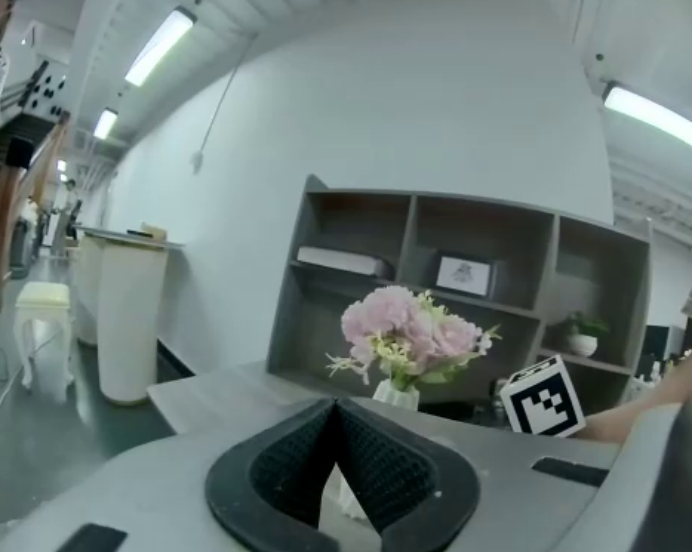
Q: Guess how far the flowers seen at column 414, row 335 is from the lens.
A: 20.3 centimetres
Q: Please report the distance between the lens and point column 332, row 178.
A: 76.1 centimetres
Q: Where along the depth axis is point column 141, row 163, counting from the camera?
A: 186.6 centimetres
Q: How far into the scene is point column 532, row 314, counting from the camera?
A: 38.1 centimetres
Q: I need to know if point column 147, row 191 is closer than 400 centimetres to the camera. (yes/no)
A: yes
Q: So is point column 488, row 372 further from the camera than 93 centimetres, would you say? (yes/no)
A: no
